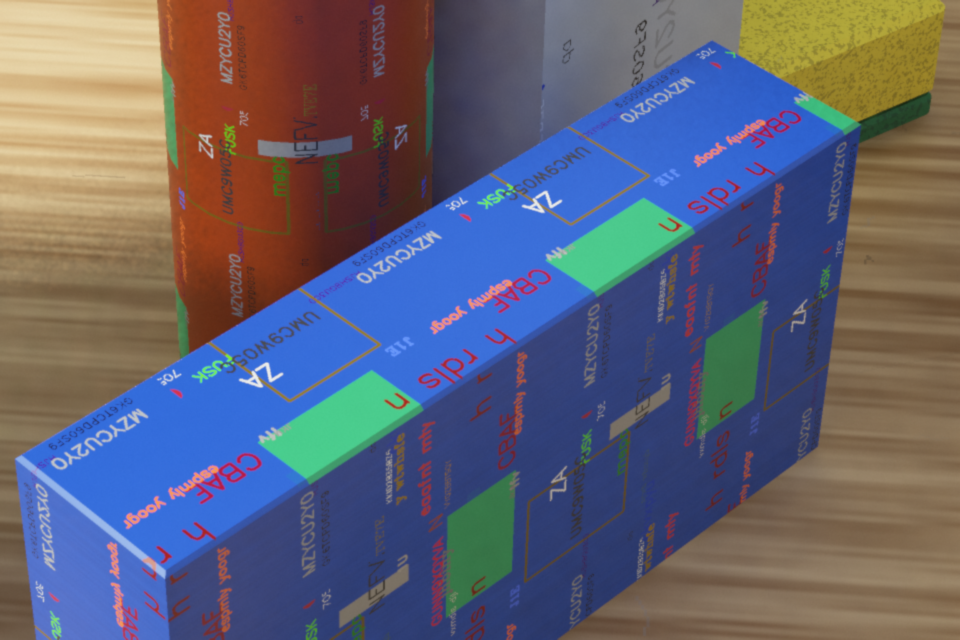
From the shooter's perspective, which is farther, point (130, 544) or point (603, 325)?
point (603, 325)

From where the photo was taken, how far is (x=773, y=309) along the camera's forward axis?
0.55 metres

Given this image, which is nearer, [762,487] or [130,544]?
[130,544]

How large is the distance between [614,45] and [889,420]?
0.10 m

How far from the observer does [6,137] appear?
26.41 inches

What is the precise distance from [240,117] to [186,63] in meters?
0.01

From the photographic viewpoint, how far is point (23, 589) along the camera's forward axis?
1.841ft

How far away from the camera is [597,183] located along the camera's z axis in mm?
524

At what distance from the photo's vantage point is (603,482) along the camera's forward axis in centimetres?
53.6

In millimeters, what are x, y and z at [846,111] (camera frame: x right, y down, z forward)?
(85, -48, 664)

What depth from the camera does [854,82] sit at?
660mm

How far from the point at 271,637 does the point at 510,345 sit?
0.210 feet

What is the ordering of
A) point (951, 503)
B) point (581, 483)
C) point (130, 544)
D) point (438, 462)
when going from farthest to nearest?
point (951, 503), point (581, 483), point (438, 462), point (130, 544)

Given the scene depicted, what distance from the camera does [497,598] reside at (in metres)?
0.53

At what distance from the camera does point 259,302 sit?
1.866ft

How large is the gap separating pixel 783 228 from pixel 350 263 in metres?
0.09

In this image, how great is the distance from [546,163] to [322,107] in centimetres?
4.4

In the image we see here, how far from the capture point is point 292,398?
1.571 ft

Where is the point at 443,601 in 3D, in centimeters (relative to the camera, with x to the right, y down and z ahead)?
(-0.7, 5.0, 51.4)

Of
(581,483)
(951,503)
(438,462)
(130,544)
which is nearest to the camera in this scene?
(130,544)

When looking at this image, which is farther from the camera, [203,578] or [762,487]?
[762,487]

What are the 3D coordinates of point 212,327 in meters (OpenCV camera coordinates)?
(-0.054, 0.002, 0.580)
